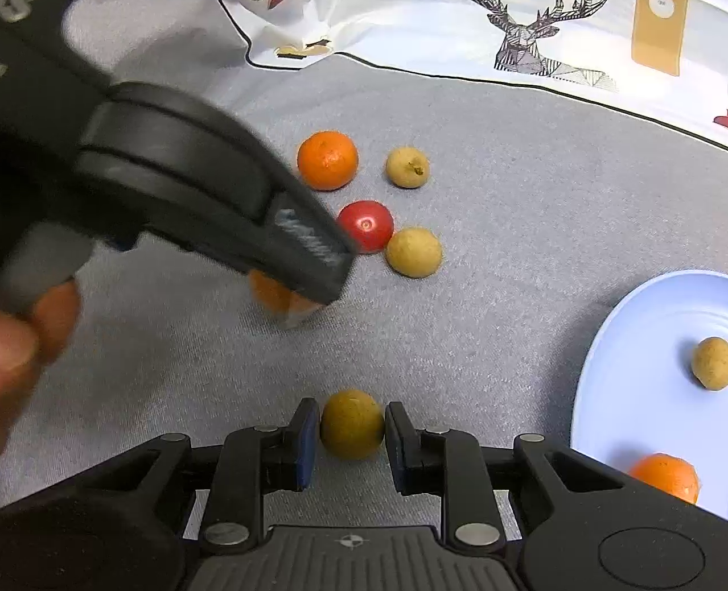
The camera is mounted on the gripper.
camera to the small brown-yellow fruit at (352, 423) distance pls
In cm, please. 13.3 centimetres from the camera.
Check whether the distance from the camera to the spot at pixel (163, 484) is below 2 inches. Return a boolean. False
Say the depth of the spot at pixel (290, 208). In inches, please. 3.7 inches or so.
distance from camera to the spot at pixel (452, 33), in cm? I'd say 39.1 centimetres.
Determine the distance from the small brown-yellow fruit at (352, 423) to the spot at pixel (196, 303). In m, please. That's roughly 0.140 metres.
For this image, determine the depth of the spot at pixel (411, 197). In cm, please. About 26.2 centimetres.
